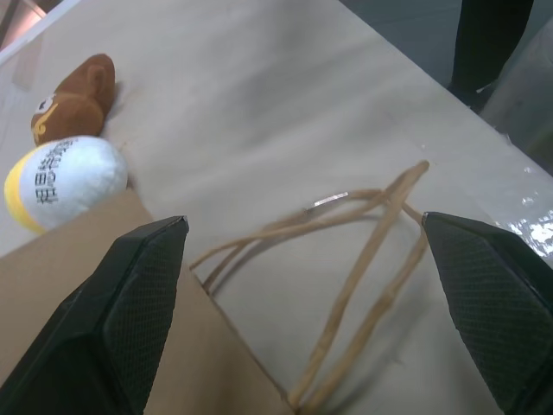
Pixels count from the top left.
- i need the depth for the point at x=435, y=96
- 6.4 in.
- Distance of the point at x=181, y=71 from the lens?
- 11.3 in.
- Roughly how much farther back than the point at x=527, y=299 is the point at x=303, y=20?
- 7.2 in.
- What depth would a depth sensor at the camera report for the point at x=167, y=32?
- 13.4 in.
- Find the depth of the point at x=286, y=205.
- 6.7 in.
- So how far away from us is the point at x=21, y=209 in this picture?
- 8.1 in.
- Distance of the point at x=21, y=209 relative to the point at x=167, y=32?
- 9.0 in.
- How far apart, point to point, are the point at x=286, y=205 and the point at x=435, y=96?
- 3.6 in.
